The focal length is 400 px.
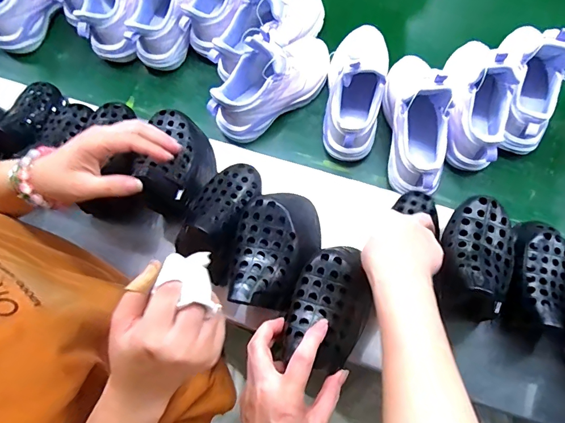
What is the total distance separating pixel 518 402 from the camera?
46.6 cm

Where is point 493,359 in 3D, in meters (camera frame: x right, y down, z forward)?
(0.262, 0.185, 0.476)

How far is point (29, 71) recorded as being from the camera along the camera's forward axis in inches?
26.48

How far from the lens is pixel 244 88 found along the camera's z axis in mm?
586

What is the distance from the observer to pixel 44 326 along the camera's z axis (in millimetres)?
316

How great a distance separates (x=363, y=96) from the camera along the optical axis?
55.0cm

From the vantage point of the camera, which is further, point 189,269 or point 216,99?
point 216,99

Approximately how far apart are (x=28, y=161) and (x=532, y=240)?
528 mm

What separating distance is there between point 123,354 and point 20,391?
7.1cm

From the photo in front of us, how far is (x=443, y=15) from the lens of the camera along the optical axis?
67.4 centimetres

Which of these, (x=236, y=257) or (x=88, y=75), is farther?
(x=88, y=75)

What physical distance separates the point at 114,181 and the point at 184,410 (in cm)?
29.0

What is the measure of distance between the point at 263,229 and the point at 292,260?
0.045m

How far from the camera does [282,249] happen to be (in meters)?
0.419

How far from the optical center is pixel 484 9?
66.4 cm

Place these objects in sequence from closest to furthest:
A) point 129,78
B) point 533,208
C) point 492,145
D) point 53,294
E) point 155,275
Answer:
1. point 155,275
2. point 53,294
3. point 492,145
4. point 533,208
5. point 129,78

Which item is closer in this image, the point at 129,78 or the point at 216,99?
the point at 216,99

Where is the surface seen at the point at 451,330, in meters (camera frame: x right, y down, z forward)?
(0.206, 0.145, 0.469)

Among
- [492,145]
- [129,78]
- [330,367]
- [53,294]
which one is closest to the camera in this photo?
[53,294]

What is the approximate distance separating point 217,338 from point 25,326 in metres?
0.137

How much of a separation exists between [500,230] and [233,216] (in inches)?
11.55

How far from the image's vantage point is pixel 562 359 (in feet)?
1.543

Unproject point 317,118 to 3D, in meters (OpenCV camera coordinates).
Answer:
(0.057, -0.148, 0.629)
